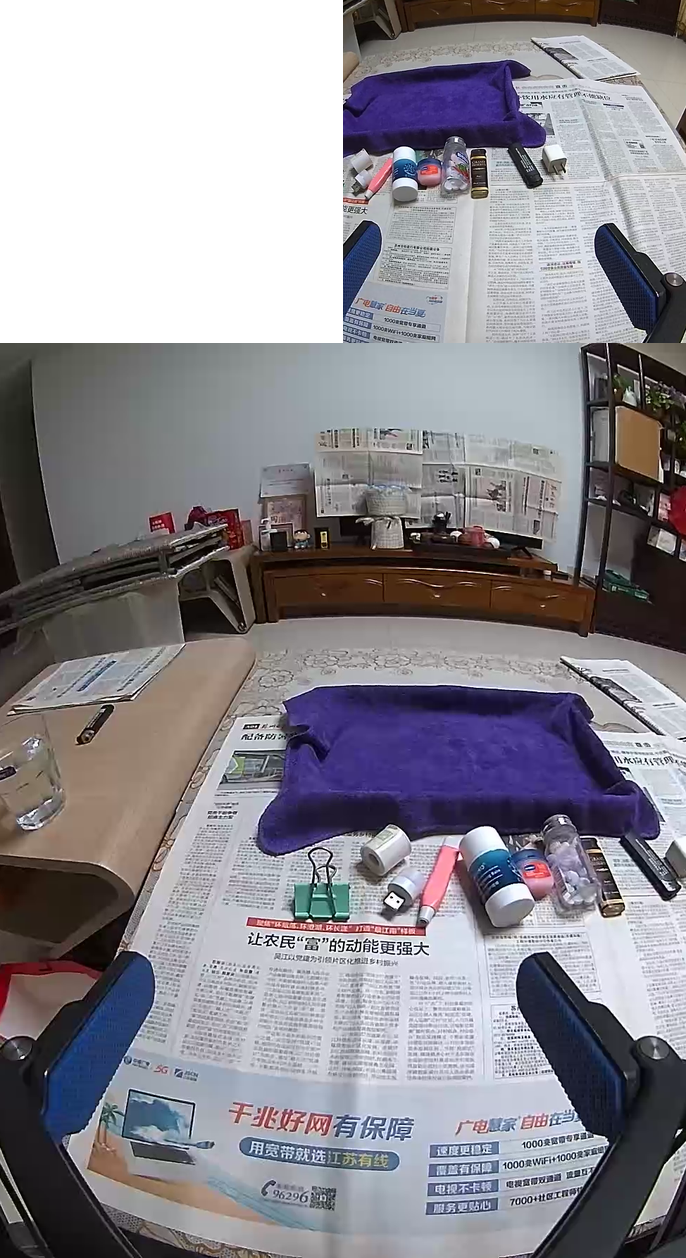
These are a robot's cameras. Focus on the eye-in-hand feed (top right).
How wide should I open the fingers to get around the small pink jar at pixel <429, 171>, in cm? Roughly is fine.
4 centimetres
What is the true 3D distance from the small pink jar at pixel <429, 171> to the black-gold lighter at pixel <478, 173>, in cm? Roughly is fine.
7 centimetres
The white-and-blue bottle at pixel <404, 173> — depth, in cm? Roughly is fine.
32 centimetres
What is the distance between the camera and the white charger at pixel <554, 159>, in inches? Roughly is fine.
13 inches
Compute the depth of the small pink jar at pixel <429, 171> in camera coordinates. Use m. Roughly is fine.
0.34 metres
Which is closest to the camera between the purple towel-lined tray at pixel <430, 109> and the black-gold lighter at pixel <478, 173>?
the black-gold lighter
